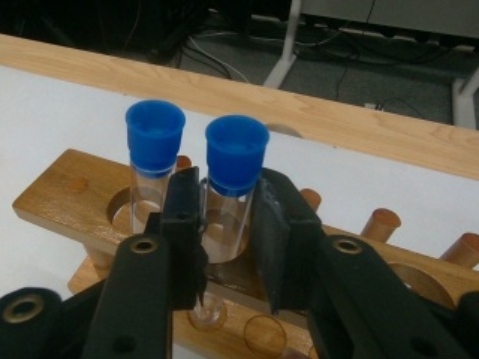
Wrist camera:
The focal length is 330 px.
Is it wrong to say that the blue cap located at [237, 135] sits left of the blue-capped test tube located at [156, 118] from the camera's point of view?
Yes.
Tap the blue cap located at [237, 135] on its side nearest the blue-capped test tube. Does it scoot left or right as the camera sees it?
Right.
